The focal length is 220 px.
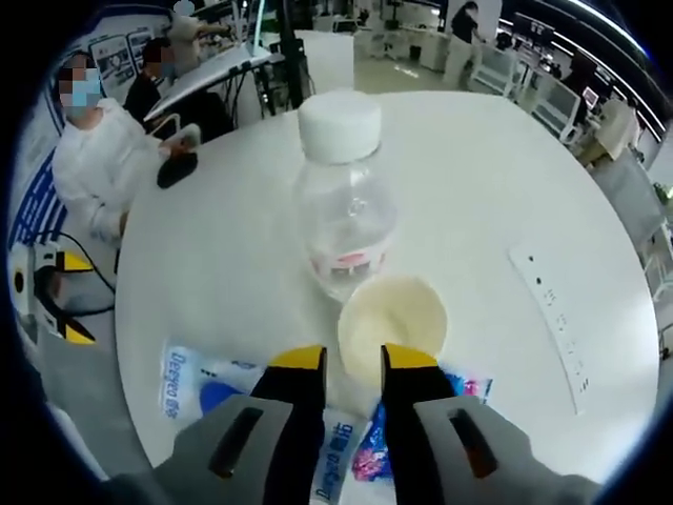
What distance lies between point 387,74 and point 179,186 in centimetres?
333.7

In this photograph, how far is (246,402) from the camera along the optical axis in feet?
0.167

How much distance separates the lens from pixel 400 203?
27.3 cm

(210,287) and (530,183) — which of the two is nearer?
(210,287)

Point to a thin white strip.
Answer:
(552, 316)

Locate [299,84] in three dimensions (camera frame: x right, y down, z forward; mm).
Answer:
(-133, -423, 466)

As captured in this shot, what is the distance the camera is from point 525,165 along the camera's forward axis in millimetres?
331

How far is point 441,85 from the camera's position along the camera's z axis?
2.356 meters

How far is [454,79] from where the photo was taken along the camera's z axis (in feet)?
7.541

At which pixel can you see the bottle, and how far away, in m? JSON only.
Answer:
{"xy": [342, 210], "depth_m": 0.099}

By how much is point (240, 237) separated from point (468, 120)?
0.518 metres

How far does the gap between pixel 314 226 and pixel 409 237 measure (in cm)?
16.1

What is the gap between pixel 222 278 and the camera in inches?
8.83

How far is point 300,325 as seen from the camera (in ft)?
0.660

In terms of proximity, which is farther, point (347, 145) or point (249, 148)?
point (249, 148)

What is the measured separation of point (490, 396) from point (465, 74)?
3672mm

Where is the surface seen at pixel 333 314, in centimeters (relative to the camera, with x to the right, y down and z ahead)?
(-1.5, 6.6, 20.7)

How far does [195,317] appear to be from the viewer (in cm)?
20.0

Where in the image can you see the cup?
[398, 316]

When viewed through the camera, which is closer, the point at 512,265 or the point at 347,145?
the point at 347,145
